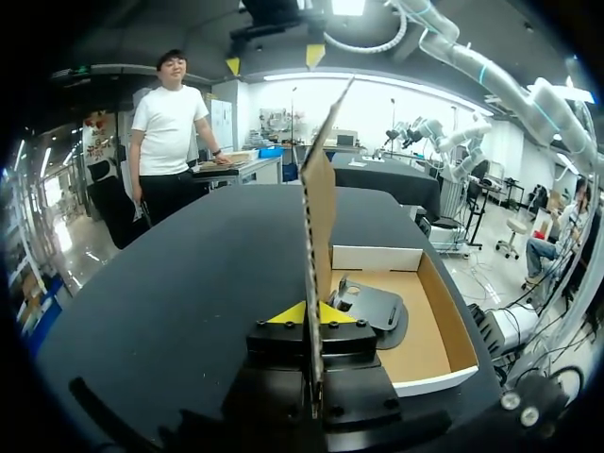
- the spot at (343, 226) z-depth: 43.6 cm
- the spot at (478, 261) z-depth: 147.7 cm
- the spot at (363, 137) z-depth: 397.5 cm
- the spot at (270, 296) z-depth: 25.1 cm
- the spot at (340, 248) z-depth: 29.1 cm
- the spot at (165, 242) z-depth: 36.9 cm
- the spot at (390, 268) depth estimate: 28.6 cm
- measured distance the spot at (343, 226) to the spot at (390, 268): 17.3 cm
